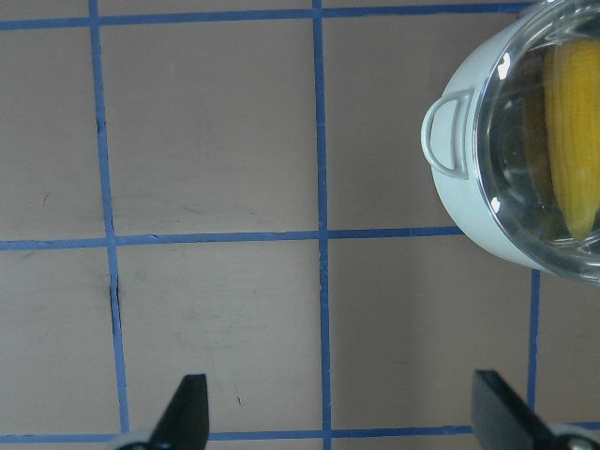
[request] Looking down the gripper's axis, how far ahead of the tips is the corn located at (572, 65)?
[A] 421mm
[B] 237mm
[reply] [B] 237mm
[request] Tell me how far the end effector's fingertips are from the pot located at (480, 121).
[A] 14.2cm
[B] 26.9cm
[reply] [B] 26.9cm
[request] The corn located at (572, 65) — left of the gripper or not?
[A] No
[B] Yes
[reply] [A] No
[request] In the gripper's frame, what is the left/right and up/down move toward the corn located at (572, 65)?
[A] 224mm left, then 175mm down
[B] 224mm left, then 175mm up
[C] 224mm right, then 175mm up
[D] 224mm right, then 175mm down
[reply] [C] 224mm right, then 175mm up
